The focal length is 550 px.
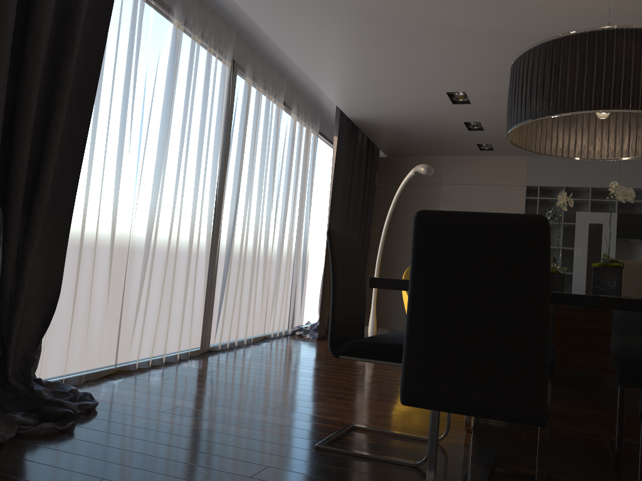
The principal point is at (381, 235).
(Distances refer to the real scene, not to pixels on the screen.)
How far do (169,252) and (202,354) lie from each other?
3.37ft

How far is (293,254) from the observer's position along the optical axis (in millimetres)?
6226

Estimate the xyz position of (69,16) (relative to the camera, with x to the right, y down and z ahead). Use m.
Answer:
(-1.52, -1.07, 2.69)

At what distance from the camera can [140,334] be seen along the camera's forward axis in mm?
3639

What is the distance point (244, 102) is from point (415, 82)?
1525mm

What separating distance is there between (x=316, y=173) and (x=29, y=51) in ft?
15.0

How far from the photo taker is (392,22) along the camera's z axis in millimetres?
3786

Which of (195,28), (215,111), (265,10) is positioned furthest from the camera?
(215,111)

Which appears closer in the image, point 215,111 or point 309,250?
point 215,111

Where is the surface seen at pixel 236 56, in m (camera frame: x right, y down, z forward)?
(-1.23, -1.52, 4.69)

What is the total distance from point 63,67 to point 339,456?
7.32 feet

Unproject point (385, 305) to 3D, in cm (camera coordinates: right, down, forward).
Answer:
(5, 101, 790)

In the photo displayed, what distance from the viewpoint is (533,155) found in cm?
732

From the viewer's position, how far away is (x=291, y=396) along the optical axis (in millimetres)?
3301

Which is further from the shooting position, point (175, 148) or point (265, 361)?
point (265, 361)

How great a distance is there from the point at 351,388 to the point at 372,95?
2.94 metres

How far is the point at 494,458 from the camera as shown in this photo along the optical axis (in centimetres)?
229

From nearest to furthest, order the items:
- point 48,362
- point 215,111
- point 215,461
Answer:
point 215,461
point 48,362
point 215,111

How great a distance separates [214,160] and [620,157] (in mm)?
3028

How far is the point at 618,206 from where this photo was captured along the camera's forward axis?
23.9 ft

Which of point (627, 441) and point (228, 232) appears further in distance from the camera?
point (228, 232)

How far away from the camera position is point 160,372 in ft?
12.0

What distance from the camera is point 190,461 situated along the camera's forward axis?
2110mm
